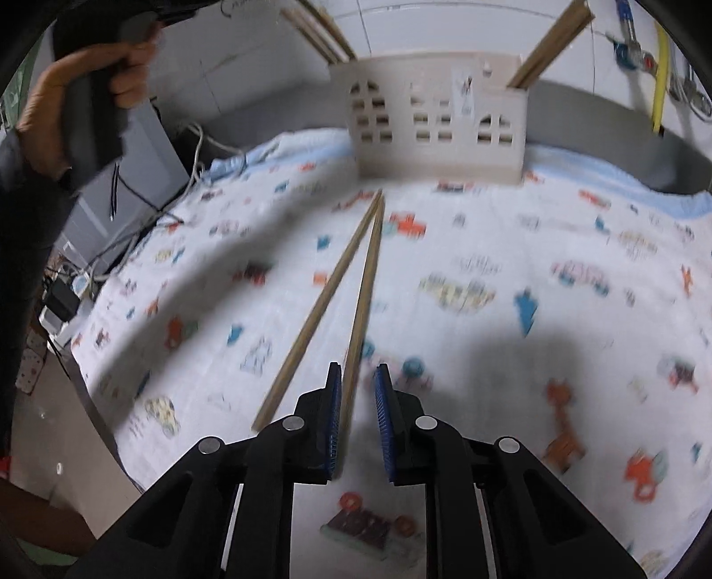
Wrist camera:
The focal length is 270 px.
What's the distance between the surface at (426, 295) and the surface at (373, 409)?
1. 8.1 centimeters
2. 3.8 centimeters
1.
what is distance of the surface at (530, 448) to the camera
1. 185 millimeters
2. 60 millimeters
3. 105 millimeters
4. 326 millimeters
3.
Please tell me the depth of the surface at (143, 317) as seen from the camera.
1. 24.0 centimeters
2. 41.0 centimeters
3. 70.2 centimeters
1.
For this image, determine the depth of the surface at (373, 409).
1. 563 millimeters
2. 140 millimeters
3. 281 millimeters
2.
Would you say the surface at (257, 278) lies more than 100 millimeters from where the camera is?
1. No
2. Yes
2.
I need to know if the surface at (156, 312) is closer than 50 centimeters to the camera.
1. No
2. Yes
2.
